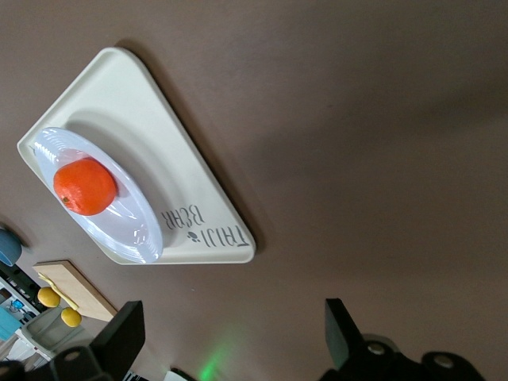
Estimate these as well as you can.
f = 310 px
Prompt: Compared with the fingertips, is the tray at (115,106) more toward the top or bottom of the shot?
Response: top

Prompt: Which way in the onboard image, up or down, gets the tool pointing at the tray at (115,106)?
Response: up

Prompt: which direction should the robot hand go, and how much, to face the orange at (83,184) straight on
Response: left by 202 mm, up by 43 mm

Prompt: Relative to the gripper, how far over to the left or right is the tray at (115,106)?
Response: left by 140 mm

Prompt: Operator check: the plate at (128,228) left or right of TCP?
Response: left

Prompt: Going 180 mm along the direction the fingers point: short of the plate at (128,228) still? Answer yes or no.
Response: yes

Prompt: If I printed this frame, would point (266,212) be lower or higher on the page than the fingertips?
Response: higher

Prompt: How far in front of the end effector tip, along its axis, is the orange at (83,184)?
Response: 226 mm

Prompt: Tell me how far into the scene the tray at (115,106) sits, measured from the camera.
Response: 331 mm

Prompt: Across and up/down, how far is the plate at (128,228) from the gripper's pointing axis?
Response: left by 181 mm, down by 31 mm

